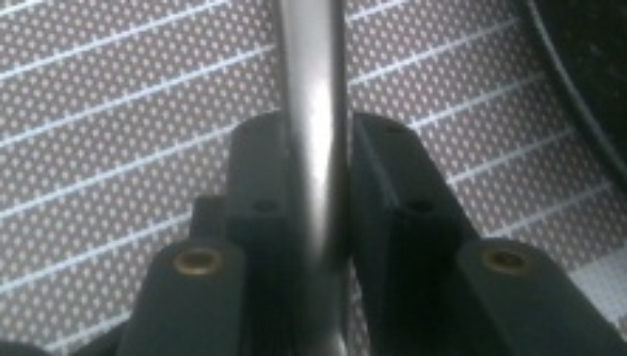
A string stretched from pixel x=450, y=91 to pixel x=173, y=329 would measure 3.3 inches.
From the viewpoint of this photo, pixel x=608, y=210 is 5.0 inches away.
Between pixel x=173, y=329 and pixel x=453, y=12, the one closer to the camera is pixel x=173, y=329.
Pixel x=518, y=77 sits 5.0 inches from the camera.
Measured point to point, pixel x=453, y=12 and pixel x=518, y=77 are 0.7 inches apart.
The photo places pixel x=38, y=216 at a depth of 4.3 inches.
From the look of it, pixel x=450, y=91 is 4.9 inches from the camera.
